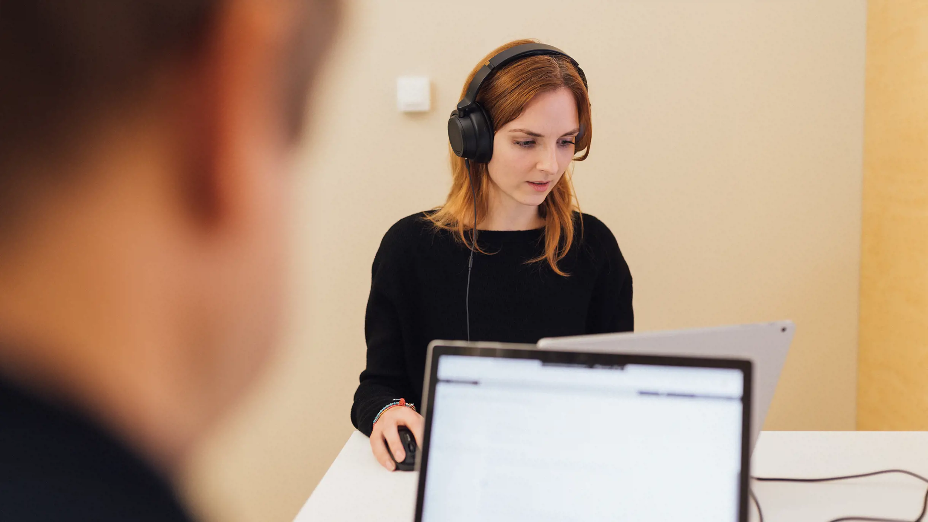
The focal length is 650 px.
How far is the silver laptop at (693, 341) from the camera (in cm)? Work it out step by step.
Endpoints: (537, 343), (755, 443)
Physical size ≈ 25.3 cm
Size in pixels = √((755 − 537)² + (443 − 343)²) = 240 px
Depth = focal length × physical size / size in pixels = 650 × 25.3 / 240 = 68.5 cm
